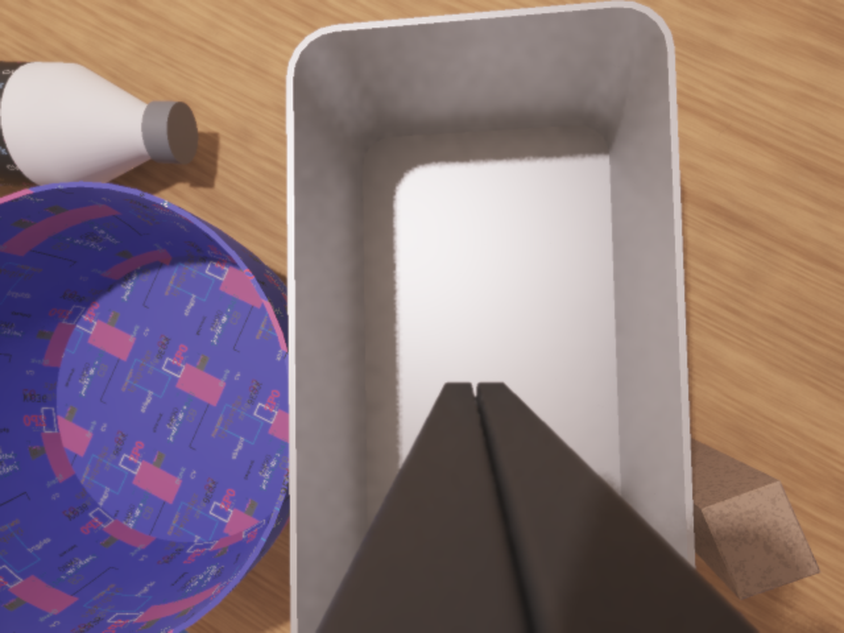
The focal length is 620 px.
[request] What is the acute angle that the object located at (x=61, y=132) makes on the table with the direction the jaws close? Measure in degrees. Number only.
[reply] 5
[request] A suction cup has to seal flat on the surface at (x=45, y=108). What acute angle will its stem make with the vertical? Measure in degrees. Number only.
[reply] 27
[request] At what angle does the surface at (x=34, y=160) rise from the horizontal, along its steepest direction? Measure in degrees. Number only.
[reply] 48
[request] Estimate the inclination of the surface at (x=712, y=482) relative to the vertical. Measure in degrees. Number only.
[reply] 0
